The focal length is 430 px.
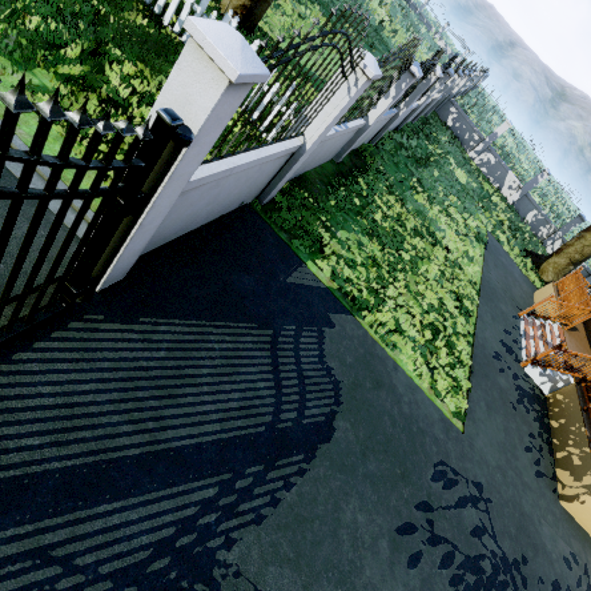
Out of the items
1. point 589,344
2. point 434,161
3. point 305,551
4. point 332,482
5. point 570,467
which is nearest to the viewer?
point 305,551

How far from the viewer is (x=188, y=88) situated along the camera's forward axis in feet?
9.81

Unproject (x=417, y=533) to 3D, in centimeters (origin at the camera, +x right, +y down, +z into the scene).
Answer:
(152, 294, 493)

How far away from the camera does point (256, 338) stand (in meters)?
5.17

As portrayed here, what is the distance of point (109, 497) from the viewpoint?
3.27m

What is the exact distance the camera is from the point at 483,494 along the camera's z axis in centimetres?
626

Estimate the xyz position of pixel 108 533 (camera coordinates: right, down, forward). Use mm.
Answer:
(-1341, 1738, 3125)

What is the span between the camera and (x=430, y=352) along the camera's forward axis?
7833 millimetres

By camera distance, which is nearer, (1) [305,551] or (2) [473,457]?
(1) [305,551]

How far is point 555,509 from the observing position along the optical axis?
7437mm

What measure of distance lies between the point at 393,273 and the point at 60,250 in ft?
21.5

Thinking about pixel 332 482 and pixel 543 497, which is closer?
pixel 332 482

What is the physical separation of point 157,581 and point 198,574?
0.33m

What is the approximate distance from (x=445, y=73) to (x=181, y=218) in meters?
12.1

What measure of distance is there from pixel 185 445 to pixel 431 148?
17177mm

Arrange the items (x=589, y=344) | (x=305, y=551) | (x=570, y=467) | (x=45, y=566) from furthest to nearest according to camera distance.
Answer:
(x=589, y=344), (x=570, y=467), (x=305, y=551), (x=45, y=566)

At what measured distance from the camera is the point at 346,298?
689 cm

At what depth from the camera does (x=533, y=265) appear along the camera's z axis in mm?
18011

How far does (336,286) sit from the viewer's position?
7013 millimetres

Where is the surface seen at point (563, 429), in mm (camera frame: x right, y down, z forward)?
(6258, 3120, 9125)

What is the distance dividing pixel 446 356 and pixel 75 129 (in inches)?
289

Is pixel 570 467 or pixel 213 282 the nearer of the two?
pixel 213 282

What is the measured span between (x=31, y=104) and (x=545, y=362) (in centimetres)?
1202
